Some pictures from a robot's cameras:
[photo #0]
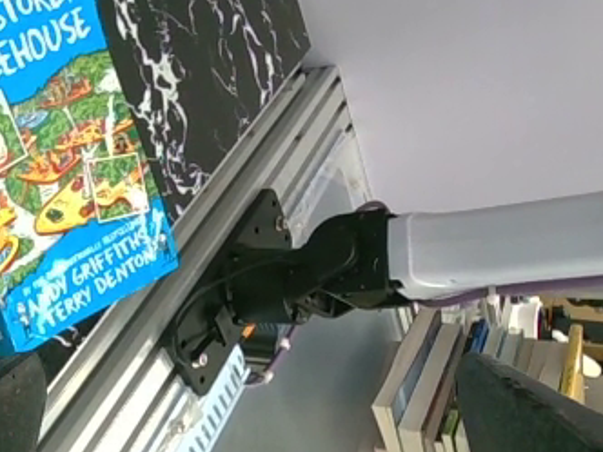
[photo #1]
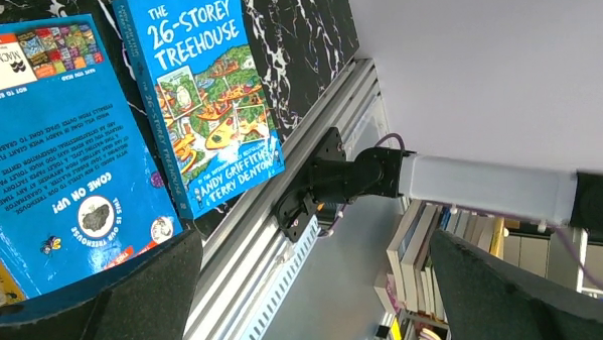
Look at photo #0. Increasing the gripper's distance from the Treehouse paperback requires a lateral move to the right.
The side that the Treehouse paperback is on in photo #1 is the left.
